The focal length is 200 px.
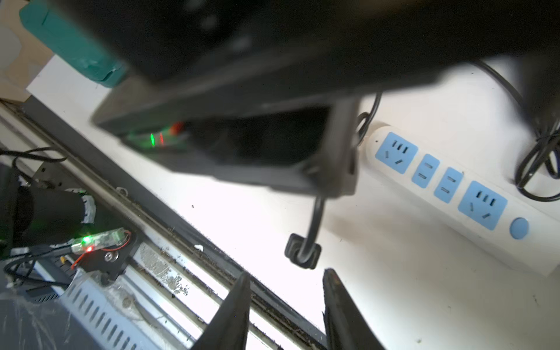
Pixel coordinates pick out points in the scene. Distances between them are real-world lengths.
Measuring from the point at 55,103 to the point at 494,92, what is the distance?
65.0cm

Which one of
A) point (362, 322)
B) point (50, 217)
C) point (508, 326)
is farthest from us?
point (50, 217)

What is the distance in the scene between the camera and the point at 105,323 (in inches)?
9.09

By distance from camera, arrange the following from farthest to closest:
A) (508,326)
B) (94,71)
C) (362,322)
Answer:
(94,71)
(508,326)
(362,322)

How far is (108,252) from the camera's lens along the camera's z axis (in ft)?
0.796

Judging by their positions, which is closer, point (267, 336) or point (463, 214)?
point (463, 214)

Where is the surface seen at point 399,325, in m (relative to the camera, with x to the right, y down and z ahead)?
(0.120, 0.148, 0.202)

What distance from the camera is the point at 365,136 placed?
24.9 centimetres

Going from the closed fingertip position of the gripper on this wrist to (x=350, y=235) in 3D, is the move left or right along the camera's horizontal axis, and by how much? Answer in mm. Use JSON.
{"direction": "right", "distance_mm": 78}

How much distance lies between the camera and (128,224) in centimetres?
26.0

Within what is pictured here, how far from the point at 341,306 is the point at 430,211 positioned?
203 millimetres

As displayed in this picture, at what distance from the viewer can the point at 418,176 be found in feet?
0.669

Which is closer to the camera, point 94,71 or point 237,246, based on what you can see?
point 237,246

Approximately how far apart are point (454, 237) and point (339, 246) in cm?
12.4

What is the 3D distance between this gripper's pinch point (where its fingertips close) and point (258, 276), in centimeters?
15.0

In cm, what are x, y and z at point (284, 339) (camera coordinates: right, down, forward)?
(0.2, 16.9, 21.3)

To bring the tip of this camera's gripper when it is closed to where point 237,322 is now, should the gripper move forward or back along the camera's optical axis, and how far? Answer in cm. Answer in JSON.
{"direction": "back", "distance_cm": 2.4}

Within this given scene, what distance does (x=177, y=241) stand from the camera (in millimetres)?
251

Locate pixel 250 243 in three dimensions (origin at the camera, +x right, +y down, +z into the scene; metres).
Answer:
(-0.039, 0.081, 0.238)

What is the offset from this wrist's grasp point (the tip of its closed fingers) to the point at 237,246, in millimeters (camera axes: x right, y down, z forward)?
(-56, 33, 144)

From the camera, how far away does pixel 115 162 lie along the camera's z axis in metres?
0.287

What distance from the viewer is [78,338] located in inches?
9.00

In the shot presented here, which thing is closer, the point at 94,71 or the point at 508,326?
the point at 508,326

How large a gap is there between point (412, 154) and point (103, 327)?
1.305 ft

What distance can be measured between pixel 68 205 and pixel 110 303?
0.405ft

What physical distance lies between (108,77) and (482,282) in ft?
1.767

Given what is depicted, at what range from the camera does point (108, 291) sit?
0.783 feet
